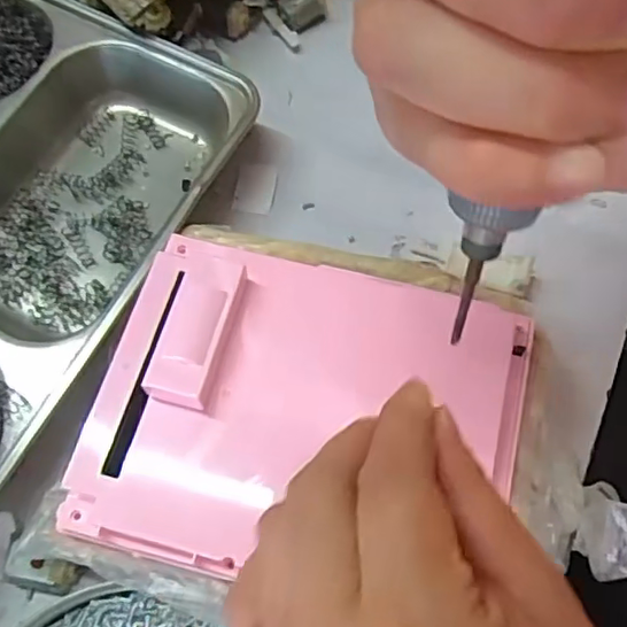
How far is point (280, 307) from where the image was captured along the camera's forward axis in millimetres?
268

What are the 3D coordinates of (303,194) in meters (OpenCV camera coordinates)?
(-0.005, -0.063, 0.351)

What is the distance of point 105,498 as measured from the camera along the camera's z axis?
0.235m

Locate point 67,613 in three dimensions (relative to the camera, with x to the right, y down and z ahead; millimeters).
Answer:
(-95, 116, 256)

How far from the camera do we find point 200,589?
244 mm

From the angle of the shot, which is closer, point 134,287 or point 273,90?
point 134,287

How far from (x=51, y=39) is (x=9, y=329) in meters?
0.161

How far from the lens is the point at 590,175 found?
0.113 m

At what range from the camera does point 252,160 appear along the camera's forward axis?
35.9 cm

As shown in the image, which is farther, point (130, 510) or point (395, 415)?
point (130, 510)

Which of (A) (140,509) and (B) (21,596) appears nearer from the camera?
(A) (140,509)

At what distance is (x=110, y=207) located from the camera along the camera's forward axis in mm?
343

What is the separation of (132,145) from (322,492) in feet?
0.830

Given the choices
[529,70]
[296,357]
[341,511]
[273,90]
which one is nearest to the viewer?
[529,70]

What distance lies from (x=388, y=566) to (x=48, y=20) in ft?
1.102

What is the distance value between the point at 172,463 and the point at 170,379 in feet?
0.101

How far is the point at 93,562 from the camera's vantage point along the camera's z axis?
245mm

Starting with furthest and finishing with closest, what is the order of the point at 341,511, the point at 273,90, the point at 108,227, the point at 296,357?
the point at 273,90 > the point at 108,227 > the point at 296,357 > the point at 341,511

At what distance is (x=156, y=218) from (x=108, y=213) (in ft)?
0.083

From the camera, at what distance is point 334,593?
0.151 metres

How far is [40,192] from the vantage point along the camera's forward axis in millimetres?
341

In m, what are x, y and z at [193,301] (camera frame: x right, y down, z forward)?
(-0.045, -0.005, 0.250)

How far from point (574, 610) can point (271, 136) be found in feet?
0.911
